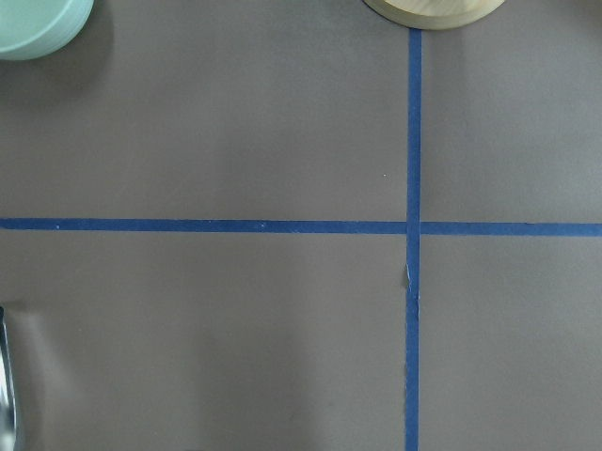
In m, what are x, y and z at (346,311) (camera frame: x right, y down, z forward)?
(0.035, 0.069, 0.342)

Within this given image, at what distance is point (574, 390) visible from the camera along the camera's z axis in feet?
1.085

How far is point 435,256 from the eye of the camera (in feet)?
1.114

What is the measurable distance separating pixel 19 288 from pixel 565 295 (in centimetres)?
43.7

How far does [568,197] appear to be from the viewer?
1.099ft

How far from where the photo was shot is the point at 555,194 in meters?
0.336

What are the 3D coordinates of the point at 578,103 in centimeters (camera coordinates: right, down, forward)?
(21.4, -9.4, 33.7)

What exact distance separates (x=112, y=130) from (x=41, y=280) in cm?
13.7

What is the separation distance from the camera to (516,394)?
0.333 metres

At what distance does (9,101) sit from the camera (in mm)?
363

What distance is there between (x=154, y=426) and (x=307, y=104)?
0.938 feet

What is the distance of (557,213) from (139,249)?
331mm

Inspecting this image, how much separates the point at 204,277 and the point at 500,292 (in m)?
0.233

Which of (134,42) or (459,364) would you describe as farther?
(134,42)

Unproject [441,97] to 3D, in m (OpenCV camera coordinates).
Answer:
(0.110, -0.100, 0.343)

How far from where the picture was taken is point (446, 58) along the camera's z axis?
34.4 cm

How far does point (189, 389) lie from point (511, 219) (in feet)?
0.941

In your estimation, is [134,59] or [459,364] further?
[134,59]

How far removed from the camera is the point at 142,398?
350 mm

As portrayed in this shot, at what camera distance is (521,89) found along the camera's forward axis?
1.114ft
